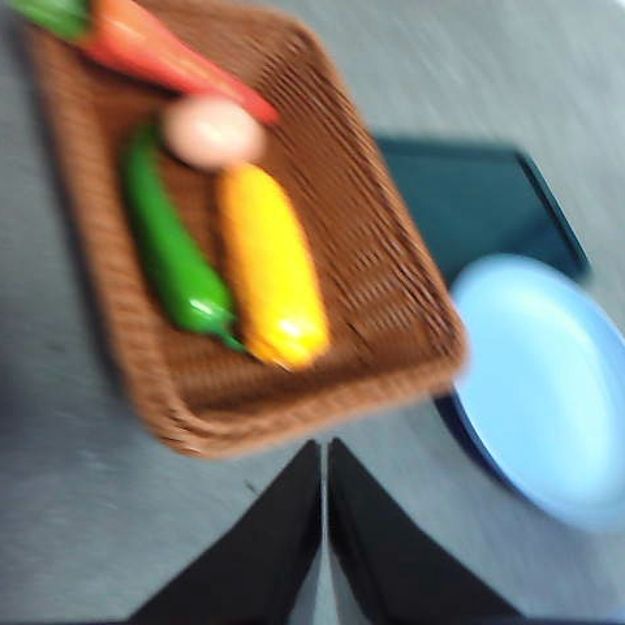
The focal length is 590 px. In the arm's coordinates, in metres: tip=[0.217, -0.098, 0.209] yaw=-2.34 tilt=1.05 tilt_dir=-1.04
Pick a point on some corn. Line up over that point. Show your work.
Corn: at (272, 263)
Going straight down, the gripper lands at: (150, 613)
Gap right in the image ~ 0.025 m
Gap up in the image ~ 0.160 m
Image right, in the arm's axes = (cos(yaw), sin(yaw)) = (cos(-2.34), sin(-2.34)) = (-0.696, -0.718)
Image up, in the arm's axes = (-sin(yaw), cos(yaw)) = (0.718, -0.696)
Move = gap right * image right + gap up * image up = 0.025 * (-0.696, -0.718) + 0.160 * (0.718, -0.696) = (0.097, -0.129) m
Goal = tip + move = (0.217, -0.098) + (0.097, -0.129) = (0.314, -0.227) m
Distance to move = sqrt(0.097**2 + (-0.129)**2) = 0.161 m
Lined up before moving (within 0.02 m)? 0.161 >= 0.02, so no
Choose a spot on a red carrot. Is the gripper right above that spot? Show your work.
Red carrot: at (164, 50)
Going straight down, the gripper lands at: (150, 613)
Gap right in the image ~ -0.056 m, after correcting for the viewing angle (in raw pixels, the point is right of the landing spot)
Gap up in the image ~ 0.284 m
Image right, in the arm's axes = (cos(yaw), sin(yaw)) = (cos(-2.34), sin(-2.34)) = (-0.696, -0.718)
Image up, in the arm's axes = (-sin(yaw), cos(yaw)) = (0.718, -0.696)
Move = gap right * image right + gap up * image up = -0.056 * (-0.696, -0.718) + 0.284 * (0.718, -0.696) = (0.243, -0.157) m
Goal = tip + move = (0.217, -0.098) + (0.243, -0.157) = (0.460, -0.255) m
Distance to move = sqrt(0.243**2 + (-0.157)**2) = 0.289 m
Lined up (within 0.02 m)? 0.289 >= 0.02, so no
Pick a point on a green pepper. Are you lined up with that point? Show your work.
Green pepper: at (172, 248)
Going straight down, the gripper lands at: (150, 613)
Gap right in the image ~ -0.027 m, after correcting for the viewing angle (in raw pixels, the point is right of the landing spot)
Gap up in the image ~ 0.163 m
Image right, in the arm's axes = (cos(yaw), sin(yaw)) = (cos(-2.34), sin(-2.34)) = (-0.696, -0.718)
Image up, in the arm's axes = (-sin(yaw), cos(yaw)) = (0.718, -0.696)
Move = gap right * image right + gap up * image up = -0.027 * (-0.696, -0.718) + 0.163 * (0.718, -0.696) = (0.136, -0.094) m
Goal = tip + move = (0.217, -0.098) + (0.136, -0.094) = (0.353, -0.192) m
Distance to move = sqrt(0.136**2 + (-0.094)**2) = 0.165 m
Lined up (within 0.02 m)? 0.165 >= 0.02, so no
